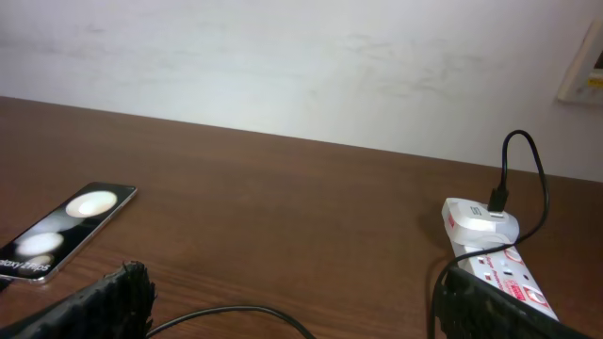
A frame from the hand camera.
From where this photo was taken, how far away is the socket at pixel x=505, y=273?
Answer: From where the picture was taken, the socket at pixel x=505, y=273 is about 0.308 meters away.
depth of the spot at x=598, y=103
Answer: The scene depth at the spot at x=598, y=103 is 0.504 meters.
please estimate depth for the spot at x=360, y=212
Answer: In camera coordinates, the spot at x=360, y=212 has a depth of 0.427 meters.
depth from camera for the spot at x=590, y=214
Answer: In this image, the depth of the spot at x=590, y=214 is roughly 0.469 meters.
